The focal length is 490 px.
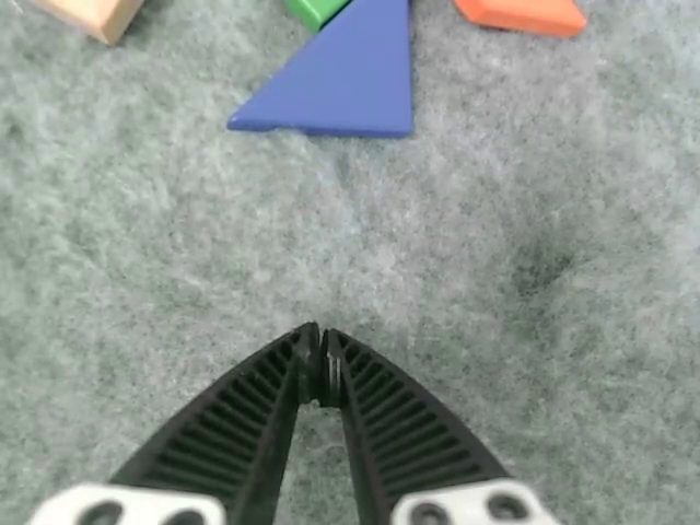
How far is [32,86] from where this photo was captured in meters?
0.123

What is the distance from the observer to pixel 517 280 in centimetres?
14.6

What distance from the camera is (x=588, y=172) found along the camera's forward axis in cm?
15.2

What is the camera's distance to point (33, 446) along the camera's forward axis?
0.394 ft

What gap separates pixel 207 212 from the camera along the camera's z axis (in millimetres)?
130

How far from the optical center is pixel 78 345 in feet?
0.403

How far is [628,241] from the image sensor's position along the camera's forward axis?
0.501ft

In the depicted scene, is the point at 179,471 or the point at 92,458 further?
the point at 92,458

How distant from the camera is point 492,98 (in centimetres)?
14.7

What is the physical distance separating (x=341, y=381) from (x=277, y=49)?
91mm

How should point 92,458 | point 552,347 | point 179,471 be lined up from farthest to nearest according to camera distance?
1. point 552,347
2. point 92,458
3. point 179,471

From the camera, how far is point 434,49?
0.473 ft

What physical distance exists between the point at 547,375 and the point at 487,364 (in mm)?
19

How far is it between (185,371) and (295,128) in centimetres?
6.9

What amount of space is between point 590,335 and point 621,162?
0.055 m

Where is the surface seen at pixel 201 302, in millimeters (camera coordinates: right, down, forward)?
(-41, 10, 129)

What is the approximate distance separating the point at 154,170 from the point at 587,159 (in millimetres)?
126

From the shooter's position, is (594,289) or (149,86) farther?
(594,289)

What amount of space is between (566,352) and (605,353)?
13 mm

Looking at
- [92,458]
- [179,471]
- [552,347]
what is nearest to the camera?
[179,471]

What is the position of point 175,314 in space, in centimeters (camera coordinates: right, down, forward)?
(-4.8, 1.3, 12.8)

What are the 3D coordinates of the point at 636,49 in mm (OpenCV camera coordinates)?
(87, -68, 157)

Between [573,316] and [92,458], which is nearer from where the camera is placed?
[92,458]
